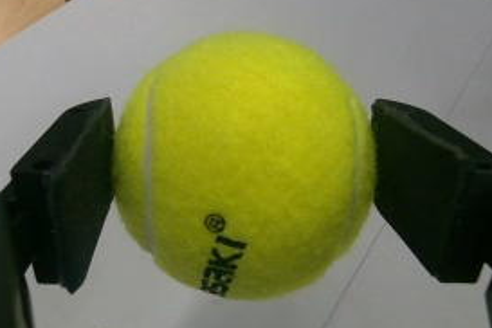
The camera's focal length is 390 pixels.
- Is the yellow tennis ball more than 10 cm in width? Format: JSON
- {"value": false}
